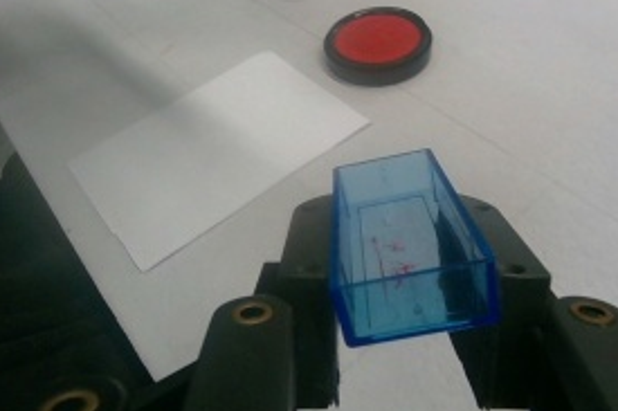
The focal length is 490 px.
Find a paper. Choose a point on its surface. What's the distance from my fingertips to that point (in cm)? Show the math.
Where the fingertips would meet: at (386, 236), depth ≈ 11.2 cm
Paper: at (174, 174), depth ≈ 27.1 cm
Forward = object depth - fingertip depth = 27.1 - 11.2 = 15.9 cm
Right of the fingertips ≈ -10.5 cm
Down from the fingertips ≈ -2.5 cm
Straight-line distance = √(forward² + right² + down²) = √(15.9² + (-10.5)² + (-2.5)²) = 19.2 cm
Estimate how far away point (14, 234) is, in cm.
29.4
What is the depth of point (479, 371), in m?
0.081
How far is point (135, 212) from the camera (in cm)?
25.7
